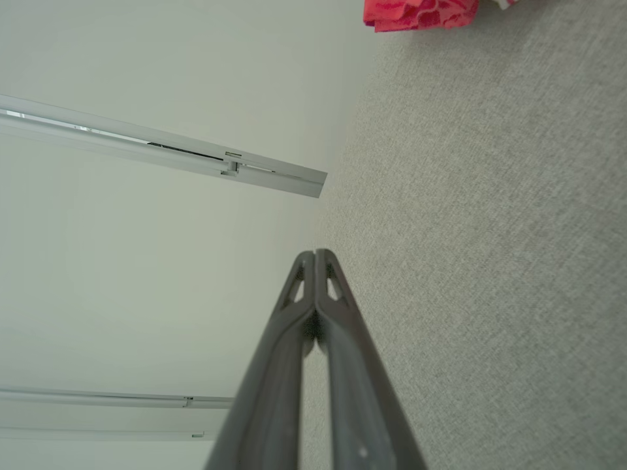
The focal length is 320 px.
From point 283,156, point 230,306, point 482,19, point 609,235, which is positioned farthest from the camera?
point 230,306

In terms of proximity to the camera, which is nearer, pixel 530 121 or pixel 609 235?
pixel 609 235

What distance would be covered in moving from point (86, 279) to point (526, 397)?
96.8 centimetres

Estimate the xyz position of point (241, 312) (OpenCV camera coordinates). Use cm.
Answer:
(-22.6, 24.4, 100.8)

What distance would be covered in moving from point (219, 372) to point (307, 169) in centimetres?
85.1

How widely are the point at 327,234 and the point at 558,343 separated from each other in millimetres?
256

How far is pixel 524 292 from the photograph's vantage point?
141 millimetres

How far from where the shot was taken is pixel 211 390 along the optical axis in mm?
1234

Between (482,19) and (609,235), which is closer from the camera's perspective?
(609,235)

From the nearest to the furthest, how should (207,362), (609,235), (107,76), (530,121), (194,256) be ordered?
(609,235)
(530,121)
(107,76)
(194,256)
(207,362)

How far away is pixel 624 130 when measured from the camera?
11.4cm

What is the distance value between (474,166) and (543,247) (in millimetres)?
59

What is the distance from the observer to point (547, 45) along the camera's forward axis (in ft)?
0.478

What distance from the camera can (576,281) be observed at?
12.3 cm

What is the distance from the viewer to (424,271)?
0.654 feet

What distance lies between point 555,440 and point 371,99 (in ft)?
0.981

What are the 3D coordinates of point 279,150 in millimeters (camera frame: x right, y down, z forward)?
(-77, -190, 720)

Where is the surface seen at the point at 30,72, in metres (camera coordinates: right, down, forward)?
(-0.515, -0.296, 0.545)

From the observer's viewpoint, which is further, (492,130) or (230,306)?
(230,306)

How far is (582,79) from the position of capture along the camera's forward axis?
13.0 centimetres

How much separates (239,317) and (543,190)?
980 millimetres

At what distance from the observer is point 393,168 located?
0.826 feet

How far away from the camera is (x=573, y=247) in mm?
125
